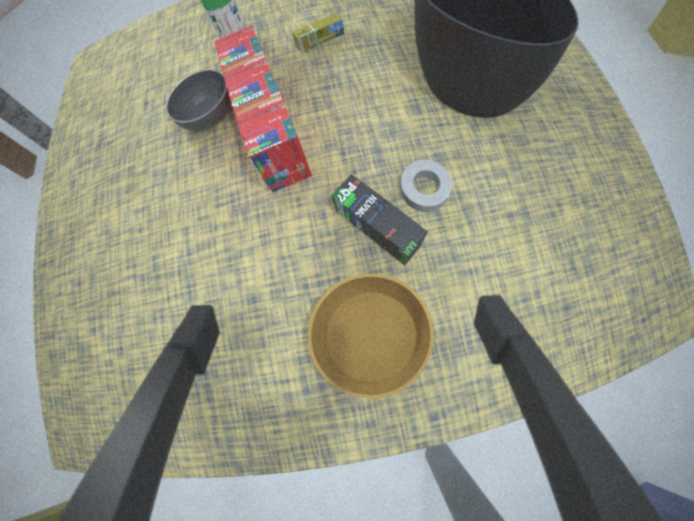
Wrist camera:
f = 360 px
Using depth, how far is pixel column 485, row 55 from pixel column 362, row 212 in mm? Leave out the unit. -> 209
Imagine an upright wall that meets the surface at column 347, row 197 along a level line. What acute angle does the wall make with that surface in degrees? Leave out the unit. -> 90
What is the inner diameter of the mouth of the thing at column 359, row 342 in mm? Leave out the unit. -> 113
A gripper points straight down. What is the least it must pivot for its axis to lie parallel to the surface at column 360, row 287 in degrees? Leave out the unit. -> 13
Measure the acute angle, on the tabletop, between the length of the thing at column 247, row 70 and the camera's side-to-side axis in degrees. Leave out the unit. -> 68
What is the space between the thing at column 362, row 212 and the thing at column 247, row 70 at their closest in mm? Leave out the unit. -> 53
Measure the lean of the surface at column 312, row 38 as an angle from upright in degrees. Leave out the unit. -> 1
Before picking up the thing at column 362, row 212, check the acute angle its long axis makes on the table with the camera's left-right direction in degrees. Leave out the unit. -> 41
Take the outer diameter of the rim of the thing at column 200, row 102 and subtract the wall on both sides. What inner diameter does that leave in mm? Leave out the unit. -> 91
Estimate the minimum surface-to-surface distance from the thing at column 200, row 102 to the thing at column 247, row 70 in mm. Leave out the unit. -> 5
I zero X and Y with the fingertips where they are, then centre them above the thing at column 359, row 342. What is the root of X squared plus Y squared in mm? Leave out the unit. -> 4
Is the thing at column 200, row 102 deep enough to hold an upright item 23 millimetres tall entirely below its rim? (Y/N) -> Y
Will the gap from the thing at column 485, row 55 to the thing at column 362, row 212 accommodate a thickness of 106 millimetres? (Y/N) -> Y
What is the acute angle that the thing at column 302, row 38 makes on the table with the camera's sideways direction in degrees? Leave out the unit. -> 30
